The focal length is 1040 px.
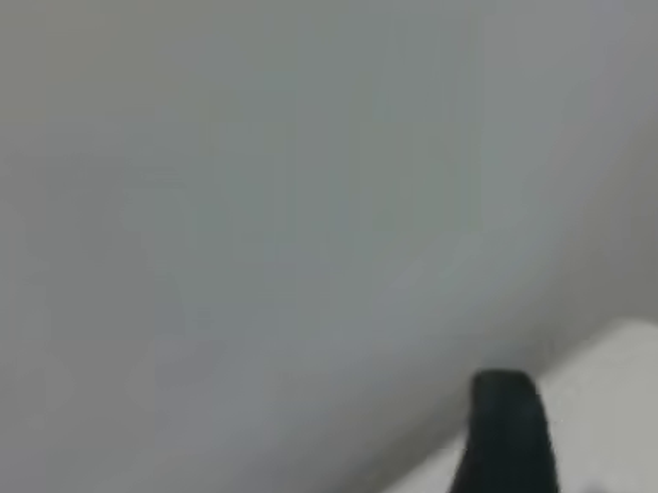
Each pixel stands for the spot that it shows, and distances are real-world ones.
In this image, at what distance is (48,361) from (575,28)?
0.40 m

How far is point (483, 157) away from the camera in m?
0.68

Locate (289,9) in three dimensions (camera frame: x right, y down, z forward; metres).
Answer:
(-0.019, -0.115, 0.503)

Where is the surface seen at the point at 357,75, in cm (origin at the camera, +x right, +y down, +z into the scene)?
(1.6, -9.2, 55.7)

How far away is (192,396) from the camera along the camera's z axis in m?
0.59

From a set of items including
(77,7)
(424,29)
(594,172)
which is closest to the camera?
(77,7)

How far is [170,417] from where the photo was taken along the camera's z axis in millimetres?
591

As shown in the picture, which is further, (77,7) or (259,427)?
(259,427)

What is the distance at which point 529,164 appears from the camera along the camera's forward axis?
0.72m

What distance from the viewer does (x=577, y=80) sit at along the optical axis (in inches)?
28.01

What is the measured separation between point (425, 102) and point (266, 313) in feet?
0.51

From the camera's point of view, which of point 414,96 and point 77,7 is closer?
point 77,7

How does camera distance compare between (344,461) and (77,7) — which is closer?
(77,7)

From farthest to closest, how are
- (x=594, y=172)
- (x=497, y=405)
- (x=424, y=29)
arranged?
(x=594, y=172) → (x=424, y=29) → (x=497, y=405)

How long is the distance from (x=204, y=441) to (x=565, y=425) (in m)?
0.34

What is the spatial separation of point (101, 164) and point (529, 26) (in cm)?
30.1

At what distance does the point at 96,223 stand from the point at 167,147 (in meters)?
0.05

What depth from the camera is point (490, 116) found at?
66.1 centimetres

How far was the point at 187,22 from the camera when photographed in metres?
0.47

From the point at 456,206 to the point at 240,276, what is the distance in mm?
179

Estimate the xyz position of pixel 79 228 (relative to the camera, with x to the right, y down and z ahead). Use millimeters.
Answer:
(-114, -8, 483)

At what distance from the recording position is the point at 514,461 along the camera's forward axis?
10.2cm

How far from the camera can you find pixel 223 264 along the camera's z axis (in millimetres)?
559
